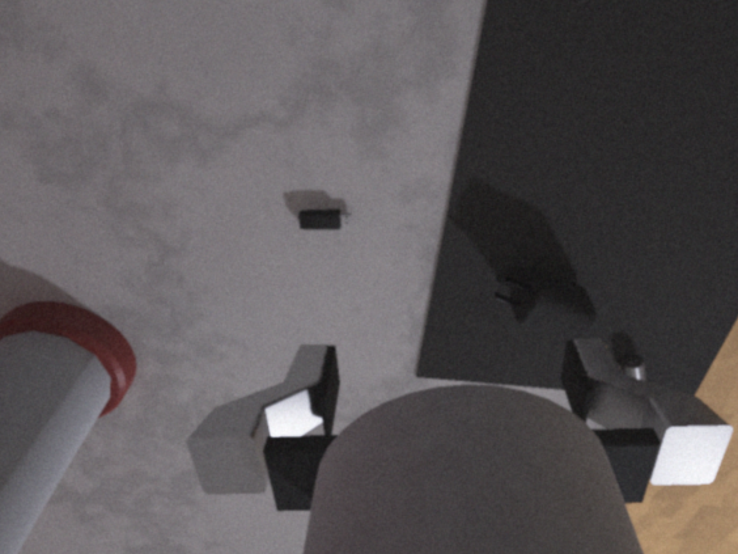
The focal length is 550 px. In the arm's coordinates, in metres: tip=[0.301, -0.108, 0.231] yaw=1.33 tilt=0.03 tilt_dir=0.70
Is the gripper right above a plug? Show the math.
Plug: at (323, 219)
Going straight down, the gripper lands at: (429, 182)
Gap right in the picture ~ -0.062 m
Gap up in the picture ~ -0.017 m
Picture right, in the arm's axes = (cos(yaw), sin(yaw)) = (cos(1.33), sin(1.33)) = (0.238, 0.971)
Picture up, in the arm's axes = (-sin(yaw), cos(yaw)) = (-0.971, 0.238)
Move = gap right * picture right + gap up * picture up = -0.062 * (0.238, 0.971) + (-0.017) * (-0.971, 0.238) = (0.002, -0.064) m
New position = tip + move = (0.301, -0.108) + (0.002, -0.064) = (0.303, -0.172) m
Distance to move = sqrt(0.002**2 + (-0.064)**2) = 0.064 m
Lined up (within 0.02 m)? 0.064 >= 0.02, so no
